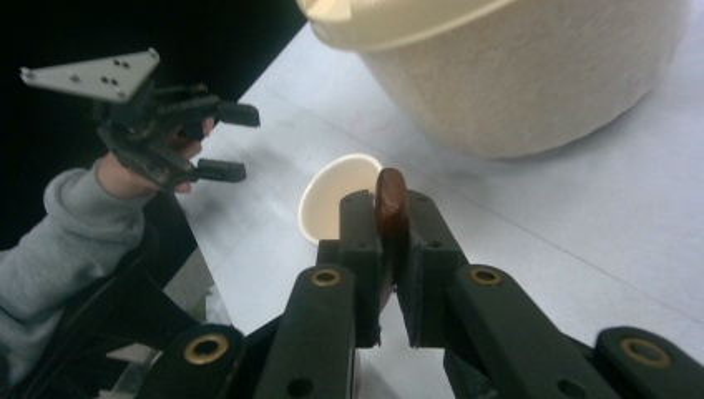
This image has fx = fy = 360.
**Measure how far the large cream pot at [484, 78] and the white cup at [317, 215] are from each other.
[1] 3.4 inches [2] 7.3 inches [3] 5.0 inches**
3

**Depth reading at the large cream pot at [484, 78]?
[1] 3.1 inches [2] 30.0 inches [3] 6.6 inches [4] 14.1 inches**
3

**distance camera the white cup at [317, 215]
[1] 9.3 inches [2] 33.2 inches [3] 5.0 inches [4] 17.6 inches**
1

